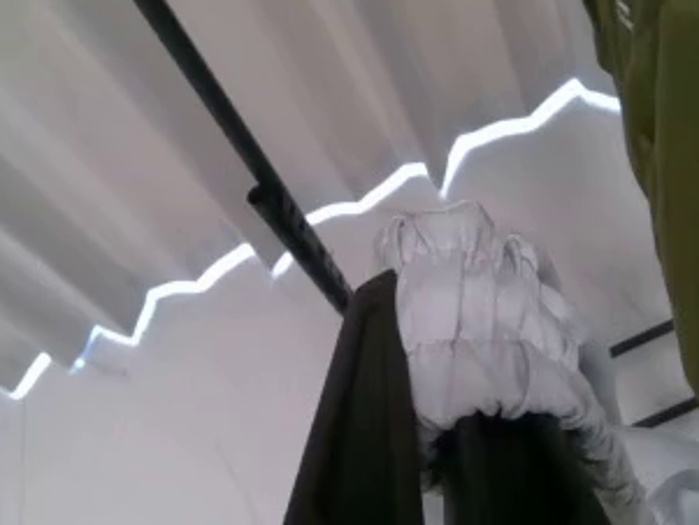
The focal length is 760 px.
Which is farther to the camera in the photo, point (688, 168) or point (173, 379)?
point (173, 379)

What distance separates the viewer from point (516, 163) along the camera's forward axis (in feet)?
5.38

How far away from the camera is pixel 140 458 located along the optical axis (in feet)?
5.12

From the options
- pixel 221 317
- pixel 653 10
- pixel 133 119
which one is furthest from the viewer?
pixel 221 317

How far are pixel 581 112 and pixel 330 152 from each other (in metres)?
0.55

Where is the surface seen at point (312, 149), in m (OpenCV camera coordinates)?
(-0.078, -0.235, 1.619)

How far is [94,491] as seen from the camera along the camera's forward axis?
5.123 ft

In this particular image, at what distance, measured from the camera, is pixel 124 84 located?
1361 millimetres

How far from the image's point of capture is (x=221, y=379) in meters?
1.60

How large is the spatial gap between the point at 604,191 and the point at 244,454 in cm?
88.4

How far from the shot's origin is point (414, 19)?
1453 millimetres

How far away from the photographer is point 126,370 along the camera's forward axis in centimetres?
171.7

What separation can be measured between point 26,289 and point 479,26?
3.561 feet

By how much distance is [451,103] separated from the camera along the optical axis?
1.63m

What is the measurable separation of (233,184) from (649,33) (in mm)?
1136

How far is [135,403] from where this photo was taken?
5.427ft

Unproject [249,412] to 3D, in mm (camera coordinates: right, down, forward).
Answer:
(-203, 309, 1526)

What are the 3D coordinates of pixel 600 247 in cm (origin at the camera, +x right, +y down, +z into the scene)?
(47.9, -2.6, 144.1)

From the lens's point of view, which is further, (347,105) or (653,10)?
(347,105)

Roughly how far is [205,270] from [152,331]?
0.19m

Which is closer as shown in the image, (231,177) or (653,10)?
(653,10)

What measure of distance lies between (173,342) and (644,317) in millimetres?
1006

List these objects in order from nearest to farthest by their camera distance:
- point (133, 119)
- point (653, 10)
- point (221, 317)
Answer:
point (653, 10), point (133, 119), point (221, 317)
